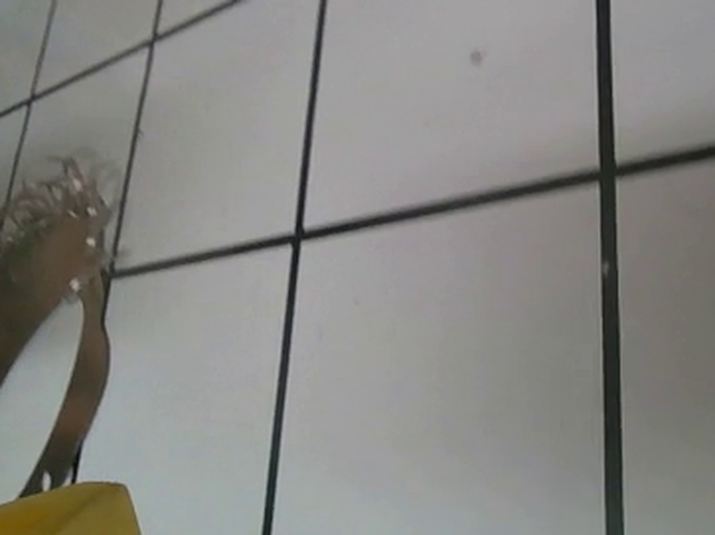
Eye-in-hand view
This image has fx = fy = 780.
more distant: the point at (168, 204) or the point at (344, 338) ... the point at (168, 204)
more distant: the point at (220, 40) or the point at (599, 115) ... the point at (220, 40)
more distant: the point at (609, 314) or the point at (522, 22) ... the point at (522, 22)
